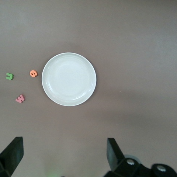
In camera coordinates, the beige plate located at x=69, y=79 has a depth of 54 cm.
